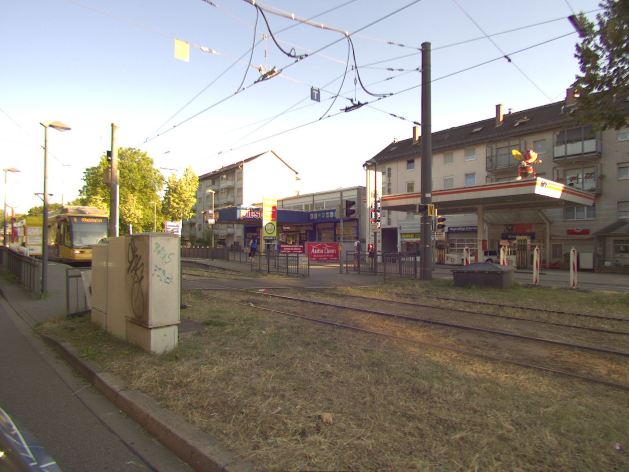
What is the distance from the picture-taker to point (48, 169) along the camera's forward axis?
10674 millimetres

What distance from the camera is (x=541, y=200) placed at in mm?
26038

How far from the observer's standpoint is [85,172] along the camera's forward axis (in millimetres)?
65999

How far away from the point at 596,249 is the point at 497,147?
12.2 meters

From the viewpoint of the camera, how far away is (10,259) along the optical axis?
15186 mm

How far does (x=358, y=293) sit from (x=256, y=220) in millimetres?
39236

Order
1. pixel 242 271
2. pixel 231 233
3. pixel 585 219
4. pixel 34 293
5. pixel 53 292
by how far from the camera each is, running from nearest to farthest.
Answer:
pixel 34 293 → pixel 53 292 → pixel 242 271 → pixel 585 219 → pixel 231 233

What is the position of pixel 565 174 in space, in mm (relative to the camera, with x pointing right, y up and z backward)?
(21380, 5130, -32686)

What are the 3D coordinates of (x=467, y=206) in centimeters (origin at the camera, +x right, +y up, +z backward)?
(1191, 221, -3019)

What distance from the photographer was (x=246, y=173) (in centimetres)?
6953

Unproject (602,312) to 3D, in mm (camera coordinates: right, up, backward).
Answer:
(6052, -1569, -8051)

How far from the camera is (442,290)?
11474 mm

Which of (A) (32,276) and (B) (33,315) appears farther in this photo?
(A) (32,276)

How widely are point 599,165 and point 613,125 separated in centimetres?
2725

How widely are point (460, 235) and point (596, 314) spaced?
3382 cm

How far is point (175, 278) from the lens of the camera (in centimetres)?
479

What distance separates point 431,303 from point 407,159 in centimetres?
3785

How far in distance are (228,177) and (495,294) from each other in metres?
68.3

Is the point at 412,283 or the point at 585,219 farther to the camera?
the point at 585,219

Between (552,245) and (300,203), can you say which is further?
(300,203)

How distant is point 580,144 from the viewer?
30.6 m

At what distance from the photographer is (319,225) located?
55.9m

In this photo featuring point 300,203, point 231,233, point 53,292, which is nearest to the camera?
point 53,292
